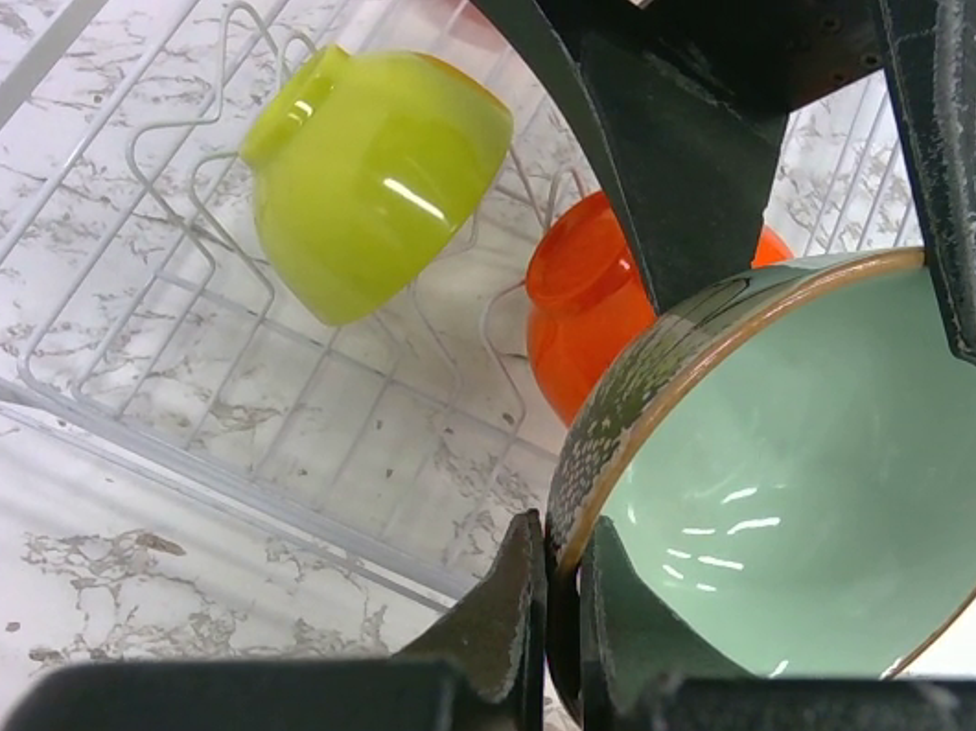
<question>Do we move right or left to line up with the lime green bowl at pixel (x=374, y=153)? Format: JSON</question>
<answer>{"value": "left"}</answer>
<question>Is the dish rack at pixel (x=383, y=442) to your left, gripper-wise? Format: JSON</question>
<answer>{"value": true}</answer>
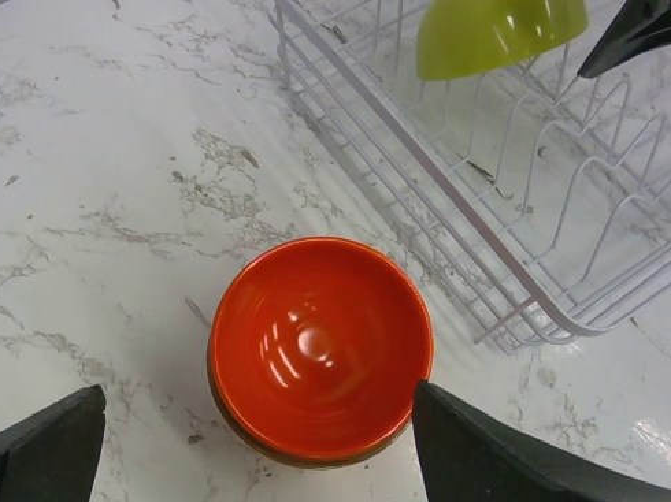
<question>Do we move right or left to line up with the dish rack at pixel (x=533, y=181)? Format: JSON</question>
<answer>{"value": "right"}</answer>
<question>Is the orange bowl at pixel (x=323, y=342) to your left, gripper-wise? Format: JSON</question>
<answer>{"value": false}</answer>
